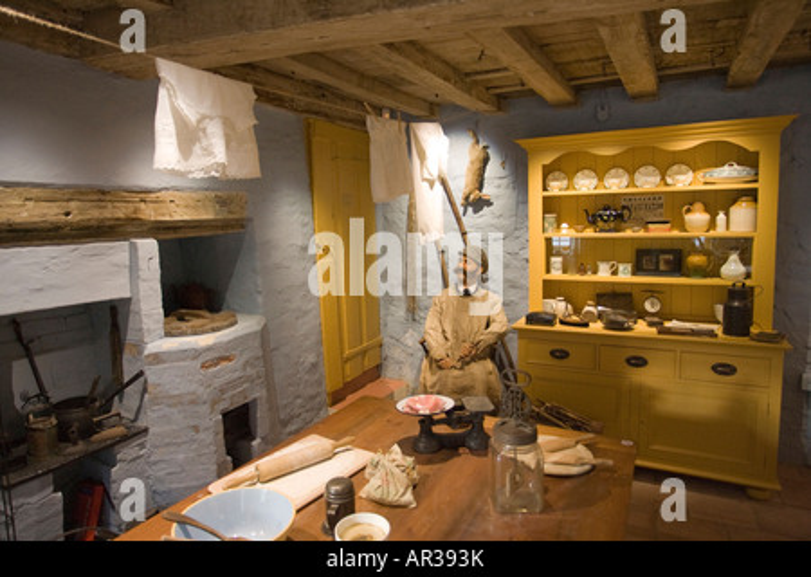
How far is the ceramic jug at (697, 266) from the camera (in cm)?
374.2
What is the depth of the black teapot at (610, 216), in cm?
402.3
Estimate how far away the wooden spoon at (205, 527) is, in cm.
153.1
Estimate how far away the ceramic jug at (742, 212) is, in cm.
352.5
